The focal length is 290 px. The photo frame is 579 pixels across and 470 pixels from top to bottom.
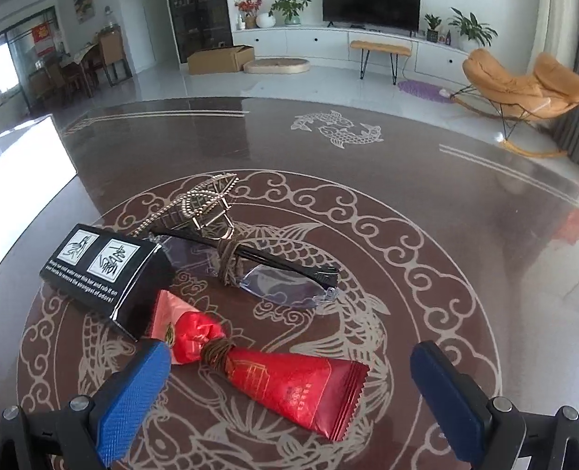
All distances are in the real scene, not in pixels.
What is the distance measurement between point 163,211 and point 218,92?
2229 mm

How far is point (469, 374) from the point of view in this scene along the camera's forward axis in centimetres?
13.0

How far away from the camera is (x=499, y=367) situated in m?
0.129

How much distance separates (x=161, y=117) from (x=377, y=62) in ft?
7.907

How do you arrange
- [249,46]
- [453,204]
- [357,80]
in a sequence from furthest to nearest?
[249,46]
[357,80]
[453,204]

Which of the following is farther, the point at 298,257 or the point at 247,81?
the point at 247,81

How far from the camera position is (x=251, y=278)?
187 mm

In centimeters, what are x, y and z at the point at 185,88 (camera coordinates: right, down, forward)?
(-94.5, -137.0, 226.5)

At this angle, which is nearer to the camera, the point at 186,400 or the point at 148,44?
the point at 186,400

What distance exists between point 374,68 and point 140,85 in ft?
8.426

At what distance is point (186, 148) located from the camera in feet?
1.061

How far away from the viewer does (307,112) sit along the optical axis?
14.46 inches

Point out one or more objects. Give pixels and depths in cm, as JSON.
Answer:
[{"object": "red snack packet", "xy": [284, 382], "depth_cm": 11.7}, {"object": "dark patterned counter", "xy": [447, 228], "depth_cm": 21.0}, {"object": "beaded hair clip", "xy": [202, 208], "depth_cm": 19.6}]

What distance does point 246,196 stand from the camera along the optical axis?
0.809ft

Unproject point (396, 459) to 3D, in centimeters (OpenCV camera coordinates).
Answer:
(5.5, 11.2, 10.4)

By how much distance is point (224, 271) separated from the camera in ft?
0.558

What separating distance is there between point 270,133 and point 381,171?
0.460ft

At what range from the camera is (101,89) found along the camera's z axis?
3153 millimetres
